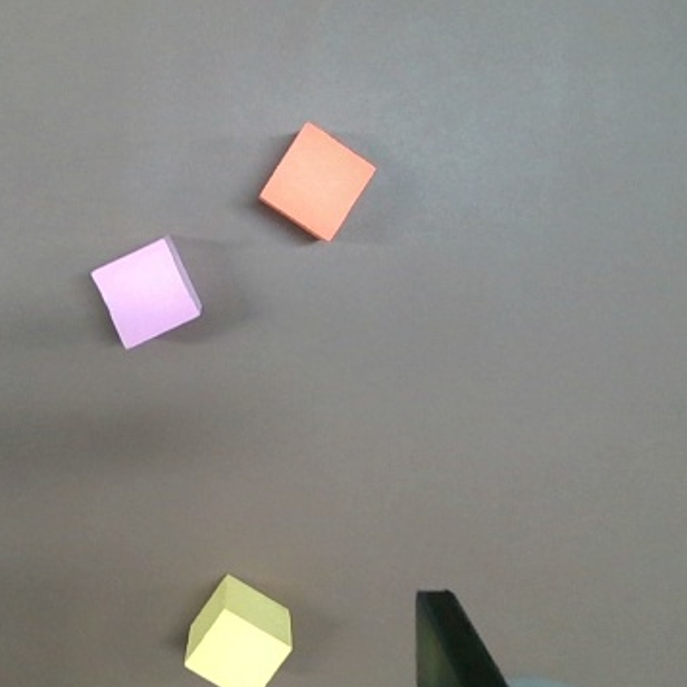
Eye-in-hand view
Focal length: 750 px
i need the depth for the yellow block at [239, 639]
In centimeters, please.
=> ~57.9 centimeters.
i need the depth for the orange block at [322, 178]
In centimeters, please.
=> ~51.9 centimeters.
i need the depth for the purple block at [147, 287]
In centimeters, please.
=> ~52.9 centimeters.
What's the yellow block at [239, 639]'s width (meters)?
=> ~0.075 meters.
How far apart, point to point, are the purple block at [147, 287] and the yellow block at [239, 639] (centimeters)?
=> ~28.3 centimeters.
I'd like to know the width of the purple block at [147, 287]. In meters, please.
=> ~0.061 meters.
